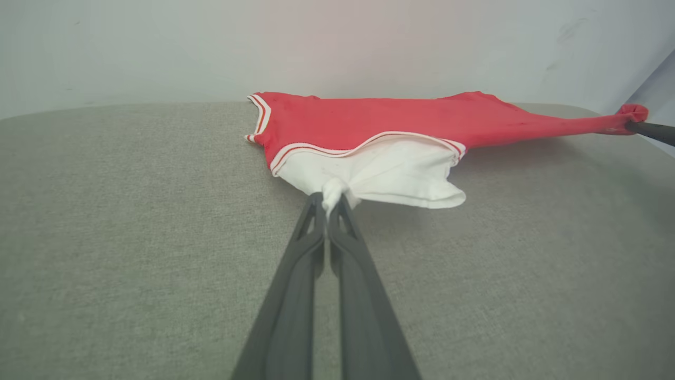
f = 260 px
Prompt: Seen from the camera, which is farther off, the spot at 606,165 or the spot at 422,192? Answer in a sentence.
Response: The spot at 606,165, it's more distant.

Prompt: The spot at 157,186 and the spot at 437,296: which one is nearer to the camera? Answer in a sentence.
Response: It's the spot at 437,296.

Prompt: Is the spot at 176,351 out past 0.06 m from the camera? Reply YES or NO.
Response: YES.

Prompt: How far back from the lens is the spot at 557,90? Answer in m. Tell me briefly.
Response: Close to 0.747 m.

